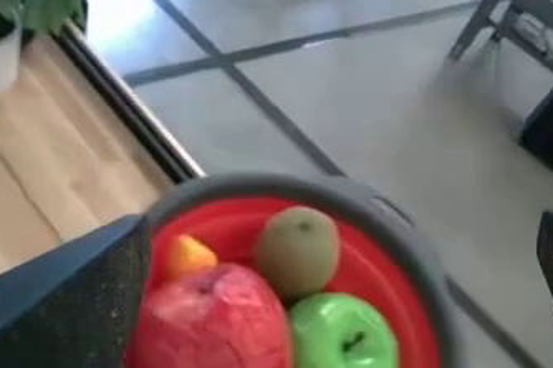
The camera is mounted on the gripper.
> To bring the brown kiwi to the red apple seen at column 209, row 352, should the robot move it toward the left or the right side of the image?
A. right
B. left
B. left
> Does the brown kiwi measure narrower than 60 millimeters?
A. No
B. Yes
B. Yes
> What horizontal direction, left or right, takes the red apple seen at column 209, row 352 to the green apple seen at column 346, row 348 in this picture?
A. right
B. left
A. right
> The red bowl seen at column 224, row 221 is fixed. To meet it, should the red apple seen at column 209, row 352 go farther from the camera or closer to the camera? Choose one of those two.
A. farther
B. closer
A. farther
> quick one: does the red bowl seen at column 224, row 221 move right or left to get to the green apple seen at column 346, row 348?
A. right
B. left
A. right
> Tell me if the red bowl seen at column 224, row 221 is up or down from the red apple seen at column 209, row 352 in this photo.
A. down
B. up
B. up
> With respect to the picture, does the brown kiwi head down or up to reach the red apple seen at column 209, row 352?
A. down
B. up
A. down
